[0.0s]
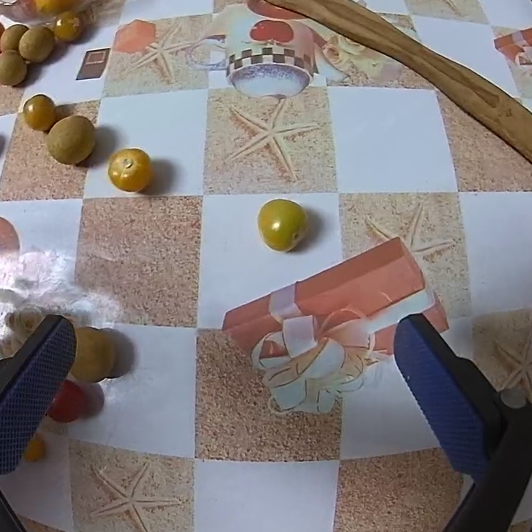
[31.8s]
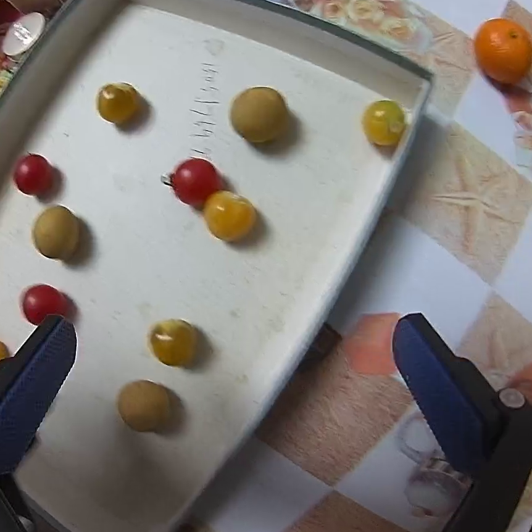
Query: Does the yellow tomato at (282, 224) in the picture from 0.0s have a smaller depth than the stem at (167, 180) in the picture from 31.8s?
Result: yes
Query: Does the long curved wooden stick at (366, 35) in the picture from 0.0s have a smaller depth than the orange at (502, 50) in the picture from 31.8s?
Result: no
